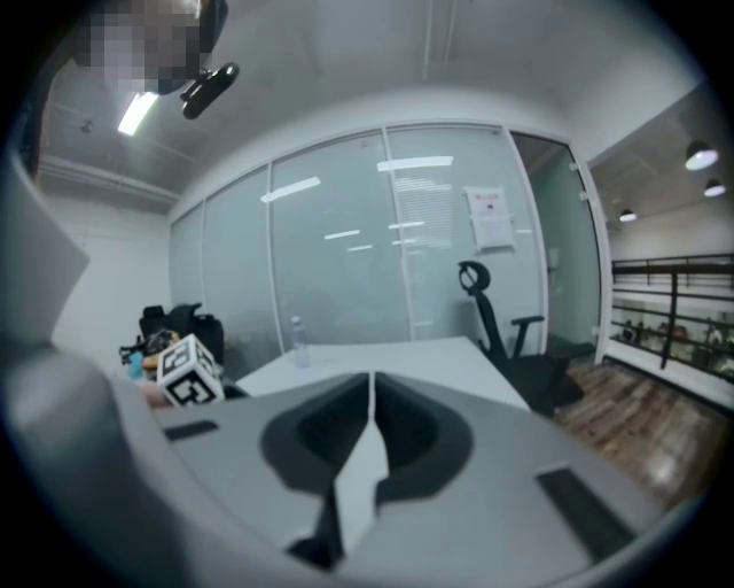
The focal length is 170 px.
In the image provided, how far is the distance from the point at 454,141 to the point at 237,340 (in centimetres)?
268.0

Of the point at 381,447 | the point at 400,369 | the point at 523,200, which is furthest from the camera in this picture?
the point at 523,200

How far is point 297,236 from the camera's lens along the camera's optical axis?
4.236ft

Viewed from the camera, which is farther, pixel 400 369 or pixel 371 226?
pixel 371 226

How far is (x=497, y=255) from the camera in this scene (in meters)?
1.066

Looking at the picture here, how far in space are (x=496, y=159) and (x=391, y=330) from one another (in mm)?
1607

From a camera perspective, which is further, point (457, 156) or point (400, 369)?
point (457, 156)

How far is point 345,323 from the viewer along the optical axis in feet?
4.144

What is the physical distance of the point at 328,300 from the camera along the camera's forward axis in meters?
1.275

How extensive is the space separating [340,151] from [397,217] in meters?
0.790

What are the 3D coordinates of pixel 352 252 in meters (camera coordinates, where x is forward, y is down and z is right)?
(1.226, -0.277, -0.140)

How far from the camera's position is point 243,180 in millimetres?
1370

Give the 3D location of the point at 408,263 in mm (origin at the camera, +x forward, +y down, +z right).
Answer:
(1170, -185, 255)

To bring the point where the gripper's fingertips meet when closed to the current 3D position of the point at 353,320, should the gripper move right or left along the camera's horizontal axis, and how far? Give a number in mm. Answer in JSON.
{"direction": "left", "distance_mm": 127}

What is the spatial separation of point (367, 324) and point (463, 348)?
69.2 cm

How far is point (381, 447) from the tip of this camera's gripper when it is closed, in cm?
33.7

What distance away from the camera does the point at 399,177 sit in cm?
114.4

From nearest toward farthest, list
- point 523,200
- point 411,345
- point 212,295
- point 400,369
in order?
point 400,369, point 411,345, point 523,200, point 212,295

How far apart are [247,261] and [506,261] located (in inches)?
84.86

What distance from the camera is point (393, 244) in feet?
3.863

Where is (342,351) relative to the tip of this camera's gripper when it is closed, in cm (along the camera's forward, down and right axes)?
(77.6, 27.6, -15.1)

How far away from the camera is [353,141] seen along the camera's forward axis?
1180 mm

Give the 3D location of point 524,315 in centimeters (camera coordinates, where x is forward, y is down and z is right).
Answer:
(104.4, 18.8, 115.2)

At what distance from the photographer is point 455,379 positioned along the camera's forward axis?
1.627 ft

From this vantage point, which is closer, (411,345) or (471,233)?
(411,345)

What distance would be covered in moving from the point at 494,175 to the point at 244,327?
255.2cm

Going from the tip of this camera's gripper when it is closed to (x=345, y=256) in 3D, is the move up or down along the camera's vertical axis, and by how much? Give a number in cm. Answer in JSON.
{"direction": "up", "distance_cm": 29.9}
